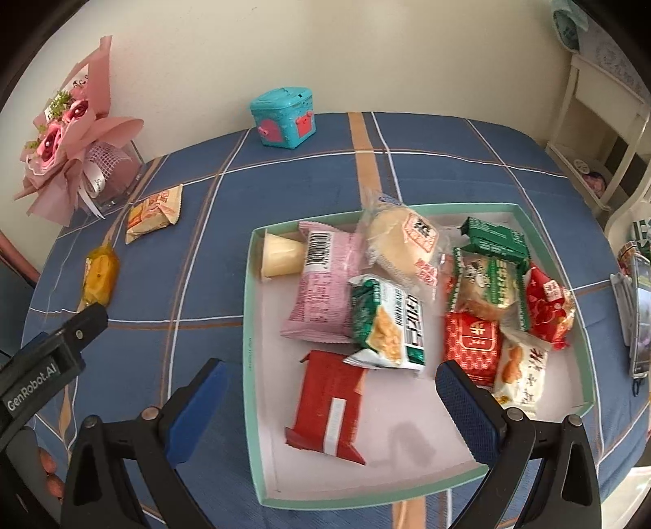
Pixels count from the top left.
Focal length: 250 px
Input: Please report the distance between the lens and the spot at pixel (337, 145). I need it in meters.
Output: 0.323
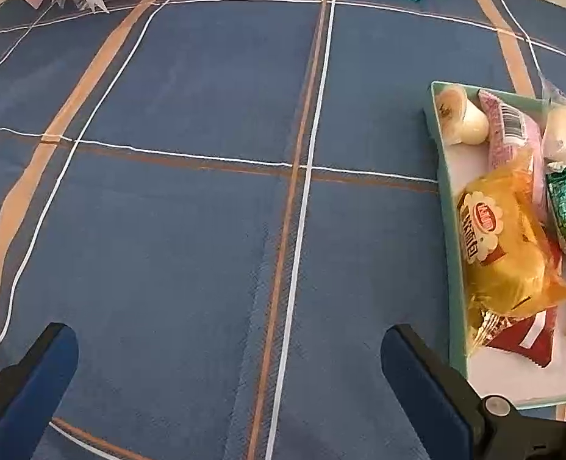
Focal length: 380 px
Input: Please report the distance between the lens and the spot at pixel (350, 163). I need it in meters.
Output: 0.261
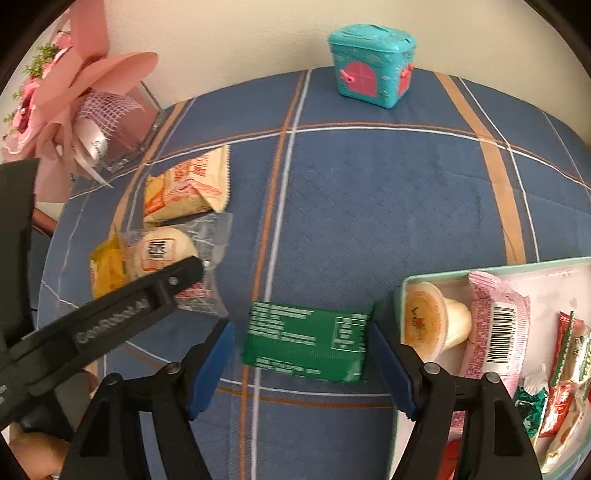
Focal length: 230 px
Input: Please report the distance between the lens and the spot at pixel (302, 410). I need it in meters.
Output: 0.120
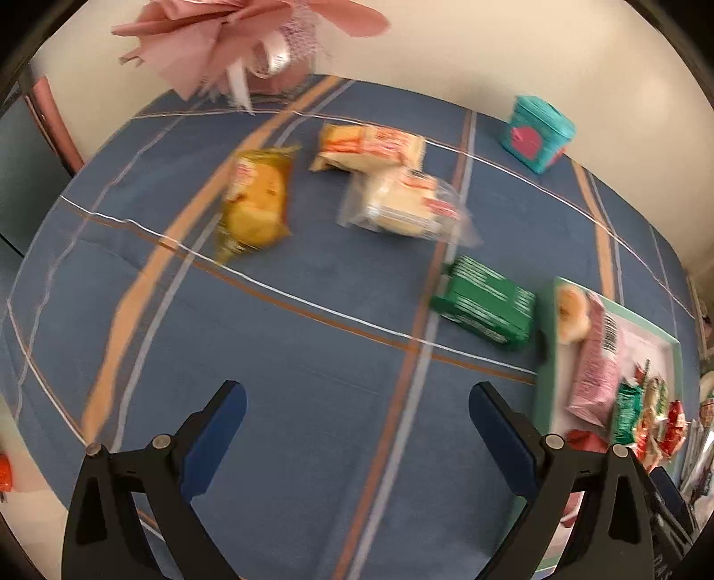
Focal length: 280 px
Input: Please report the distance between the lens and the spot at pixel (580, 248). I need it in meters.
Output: 0.222
